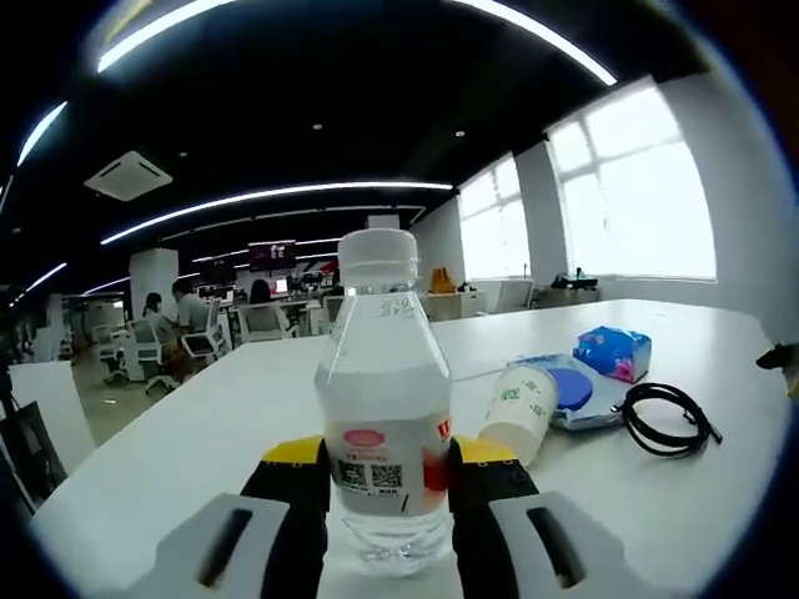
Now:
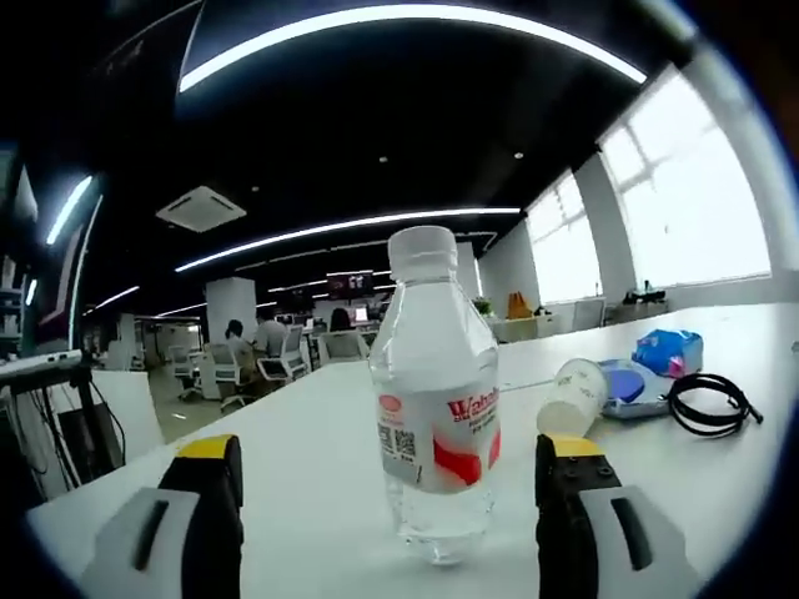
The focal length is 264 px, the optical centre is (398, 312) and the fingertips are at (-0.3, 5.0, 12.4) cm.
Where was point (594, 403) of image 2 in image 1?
[545, 420]
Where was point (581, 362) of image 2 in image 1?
[527, 369]
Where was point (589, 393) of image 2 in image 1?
[540, 410]
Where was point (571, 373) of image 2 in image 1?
[517, 384]
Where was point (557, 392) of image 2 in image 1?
[502, 408]
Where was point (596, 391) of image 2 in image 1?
[546, 406]
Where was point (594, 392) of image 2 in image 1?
[545, 408]
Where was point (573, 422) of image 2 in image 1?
[521, 445]
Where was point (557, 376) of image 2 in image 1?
[499, 383]
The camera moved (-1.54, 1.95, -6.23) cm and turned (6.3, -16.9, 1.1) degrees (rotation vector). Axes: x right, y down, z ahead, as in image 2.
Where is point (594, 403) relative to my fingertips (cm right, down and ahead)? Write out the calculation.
Same point in image 1: (545, 420)
Lens distortion: too large to triangulate
Estimated depth ≈ 19.6 cm
Right of the camera ≈ 19.4 cm
Down from the camera ≈ 9.0 cm
From the fingertips = (right, down, depth) − fingertips = (19.4, 9.0, 19.6) − (-0.3, 5.0, 12.4) = (19.7, 4.0, 7.2) cm
Between the fingers? no
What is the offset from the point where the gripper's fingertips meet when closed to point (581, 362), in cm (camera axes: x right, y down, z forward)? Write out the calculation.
Same point in image 1: (527, 369)
Lens distortion: too large to triangulate
Estimated depth ≈ 24.2 cm
Right of the camera ≈ 20.6 cm
Down from the camera ≈ 5.6 cm
From the fingertips = (right, down, depth) − fingertips = (20.6, 5.6, 24.2) − (-0.3, 5.0, 12.4) = (20.9, 0.6, 11.8) cm
Between the fingers? no
